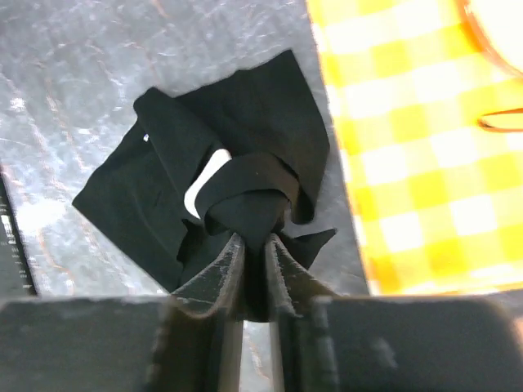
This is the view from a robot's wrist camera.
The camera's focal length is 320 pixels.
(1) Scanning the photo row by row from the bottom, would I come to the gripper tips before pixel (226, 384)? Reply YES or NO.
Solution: NO
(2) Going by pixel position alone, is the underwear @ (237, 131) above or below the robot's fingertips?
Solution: above
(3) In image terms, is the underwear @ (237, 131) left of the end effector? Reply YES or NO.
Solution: YES
